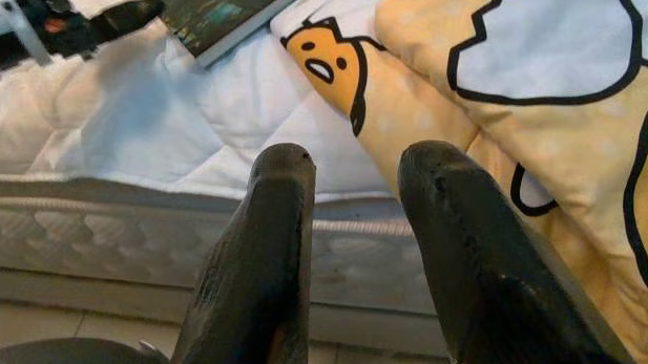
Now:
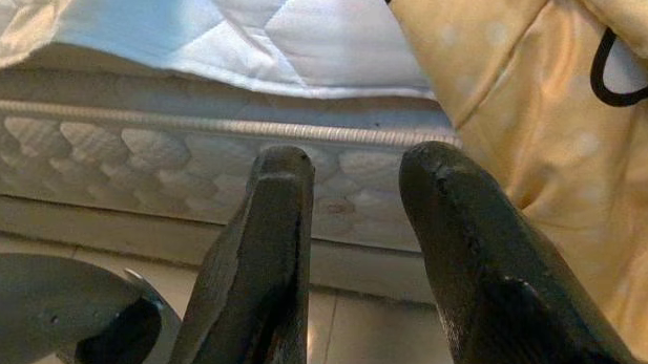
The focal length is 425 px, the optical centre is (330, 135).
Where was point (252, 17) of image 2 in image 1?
[249, 141]
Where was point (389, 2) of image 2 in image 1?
[357, 136]
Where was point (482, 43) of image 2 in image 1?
hidden
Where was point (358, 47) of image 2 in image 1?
[336, 162]
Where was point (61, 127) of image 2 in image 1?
[85, 219]
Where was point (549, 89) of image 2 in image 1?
hidden
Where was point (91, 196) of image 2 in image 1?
[107, 271]
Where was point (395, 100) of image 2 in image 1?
[369, 199]
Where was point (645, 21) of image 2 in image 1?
[538, 163]
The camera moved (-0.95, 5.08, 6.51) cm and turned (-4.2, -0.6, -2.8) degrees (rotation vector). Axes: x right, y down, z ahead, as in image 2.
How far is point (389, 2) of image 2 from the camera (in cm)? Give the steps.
Same point in image 1: (357, 136)
Lens distortion: small
Corrected for the turn = (357, 136) rotated by (4.2, 0.6, 2.8) degrees = (362, 106)
Shift in y = 106 − 2 = 104 px
Pixels from centre = 106 − 135 = -29 px
Depth = (focal length × move down − pixels from centre × move ahead) ÷ shift = (425 × 5.08 − (-29) × 6.51) ÷ 104 = (2159 − (-188.79)) ÷ 104 = 2347.79 ÷ 104 = 22.6 cm
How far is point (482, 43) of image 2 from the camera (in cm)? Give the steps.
Same point in image 1: hidden, so can't triangulate
Estimated depth ≈ 21.5 cm
